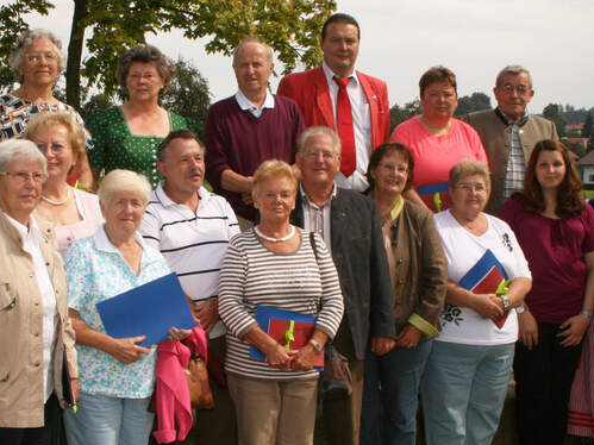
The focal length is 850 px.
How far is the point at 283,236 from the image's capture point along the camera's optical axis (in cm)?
472

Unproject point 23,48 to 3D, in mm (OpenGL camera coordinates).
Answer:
(-1673, 1064, -5226)

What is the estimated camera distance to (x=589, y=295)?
5776 mm

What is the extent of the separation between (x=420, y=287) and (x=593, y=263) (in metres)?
1.32

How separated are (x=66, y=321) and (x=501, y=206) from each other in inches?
150

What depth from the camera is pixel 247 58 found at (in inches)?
222

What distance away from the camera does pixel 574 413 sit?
5.97 metres

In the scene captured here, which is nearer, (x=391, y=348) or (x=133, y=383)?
(x=133, y=383)

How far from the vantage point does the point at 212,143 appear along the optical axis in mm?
5606

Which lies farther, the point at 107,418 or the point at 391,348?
the point at 391,348

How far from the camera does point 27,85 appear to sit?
17.2 ft

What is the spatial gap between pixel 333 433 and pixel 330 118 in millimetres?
2253

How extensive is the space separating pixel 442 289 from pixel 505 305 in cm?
43

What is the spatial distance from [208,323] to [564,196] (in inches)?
103

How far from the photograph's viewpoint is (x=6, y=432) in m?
3.59

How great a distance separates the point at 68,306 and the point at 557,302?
3.29 m

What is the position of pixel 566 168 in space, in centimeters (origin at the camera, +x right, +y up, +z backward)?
(181, 36, -583)

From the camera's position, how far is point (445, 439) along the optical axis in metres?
5.49

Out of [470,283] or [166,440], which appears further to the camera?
[470,283]

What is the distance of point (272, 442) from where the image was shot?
4.68 metres

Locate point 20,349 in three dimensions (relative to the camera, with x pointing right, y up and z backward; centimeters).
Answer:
(-118, -54, -359)
